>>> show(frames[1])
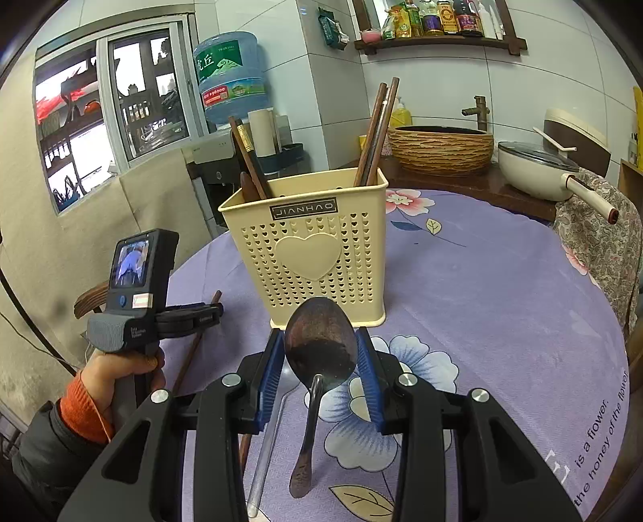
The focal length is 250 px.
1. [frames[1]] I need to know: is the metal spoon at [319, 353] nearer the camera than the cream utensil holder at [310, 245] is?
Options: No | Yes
Yes
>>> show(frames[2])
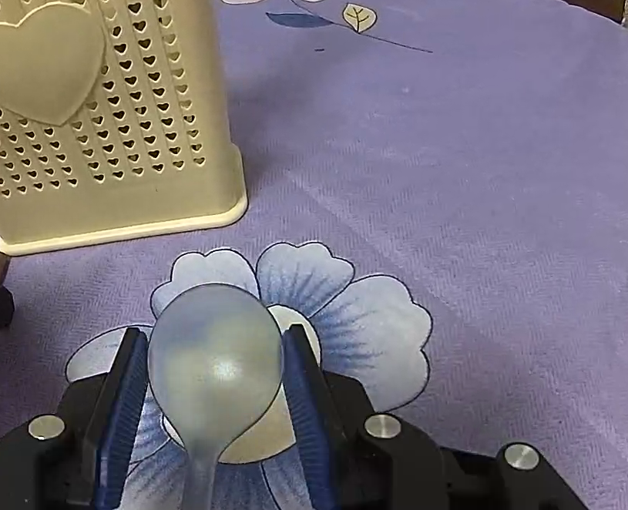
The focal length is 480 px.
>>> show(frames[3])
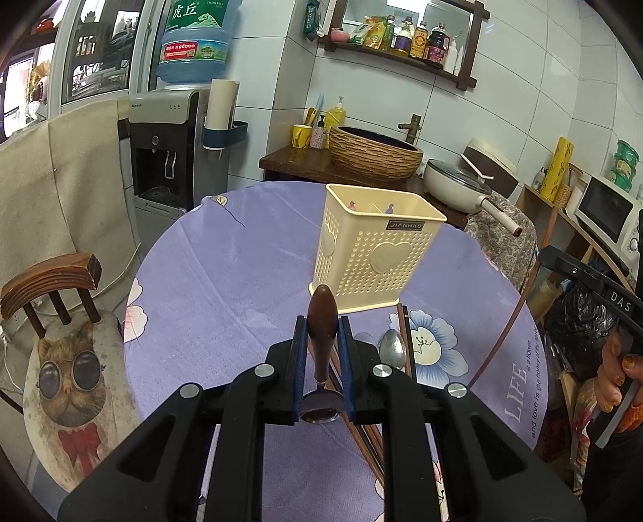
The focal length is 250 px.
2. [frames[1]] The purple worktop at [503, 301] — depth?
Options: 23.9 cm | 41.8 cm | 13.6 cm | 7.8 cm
23.9 cm
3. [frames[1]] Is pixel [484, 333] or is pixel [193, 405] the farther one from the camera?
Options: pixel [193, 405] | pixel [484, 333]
pixel [484, 333]
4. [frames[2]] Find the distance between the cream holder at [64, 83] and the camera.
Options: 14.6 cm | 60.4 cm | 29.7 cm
14.6 cm
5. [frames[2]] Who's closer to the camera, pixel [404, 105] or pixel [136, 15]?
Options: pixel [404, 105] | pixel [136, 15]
pixel [136, 15]
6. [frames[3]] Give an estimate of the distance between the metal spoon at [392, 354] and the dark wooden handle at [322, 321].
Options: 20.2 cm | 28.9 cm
20.2 cm
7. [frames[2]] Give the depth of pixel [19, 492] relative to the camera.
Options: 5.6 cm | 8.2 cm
5.6 cm
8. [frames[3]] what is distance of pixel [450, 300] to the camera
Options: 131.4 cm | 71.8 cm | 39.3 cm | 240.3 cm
39.3 cm
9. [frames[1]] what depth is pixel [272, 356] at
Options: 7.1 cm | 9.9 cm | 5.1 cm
9.9 cm
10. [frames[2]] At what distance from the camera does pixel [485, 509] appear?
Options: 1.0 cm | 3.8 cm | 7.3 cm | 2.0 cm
7.3 cm
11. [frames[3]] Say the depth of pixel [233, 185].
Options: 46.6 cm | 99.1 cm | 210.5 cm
99.1 cm
